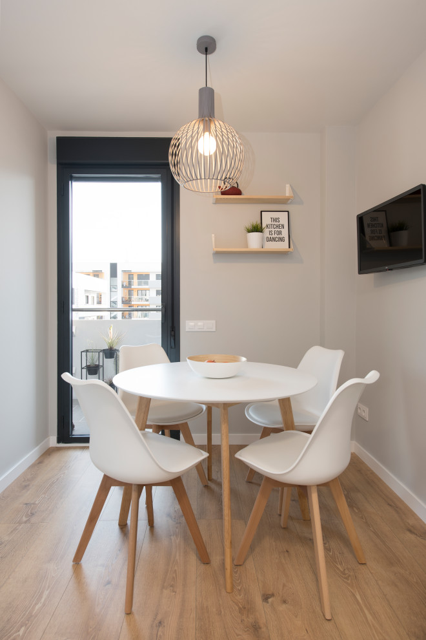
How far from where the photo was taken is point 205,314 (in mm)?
3195

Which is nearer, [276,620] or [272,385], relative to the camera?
[276,620]

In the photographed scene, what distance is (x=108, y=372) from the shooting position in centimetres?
329

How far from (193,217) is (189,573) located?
245cm

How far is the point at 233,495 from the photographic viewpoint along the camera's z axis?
234cm

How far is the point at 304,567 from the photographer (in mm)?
1689

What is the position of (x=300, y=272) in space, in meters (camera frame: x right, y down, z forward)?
(0.73, -0.39, 3.19)

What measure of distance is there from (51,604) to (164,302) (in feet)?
7.14

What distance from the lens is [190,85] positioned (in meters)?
2.48

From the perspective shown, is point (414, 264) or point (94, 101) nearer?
point (414, 264)

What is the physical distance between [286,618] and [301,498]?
755 millimetres

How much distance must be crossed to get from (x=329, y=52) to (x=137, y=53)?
1.08 m

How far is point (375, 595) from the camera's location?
59.9 inches

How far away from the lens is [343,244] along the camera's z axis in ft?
10.0

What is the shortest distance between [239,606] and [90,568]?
2.22 feet

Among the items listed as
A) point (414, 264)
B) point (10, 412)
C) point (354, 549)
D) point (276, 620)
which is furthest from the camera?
point (10, 412)

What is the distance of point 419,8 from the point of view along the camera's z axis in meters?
1.83

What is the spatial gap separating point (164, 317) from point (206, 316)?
1.21ft

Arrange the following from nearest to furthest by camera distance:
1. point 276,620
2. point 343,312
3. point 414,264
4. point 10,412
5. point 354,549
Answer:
point 276,620 < point 354,549 < point 414,264 < point 10,412 < point 343,312

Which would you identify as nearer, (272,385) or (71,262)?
(272,385)

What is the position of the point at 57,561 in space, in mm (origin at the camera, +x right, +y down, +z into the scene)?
(-697, 1082, 1728)

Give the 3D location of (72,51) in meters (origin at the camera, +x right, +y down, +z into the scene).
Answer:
(-0.79, -1.50, 2.16)

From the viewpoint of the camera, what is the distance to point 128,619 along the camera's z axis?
4.61 ft
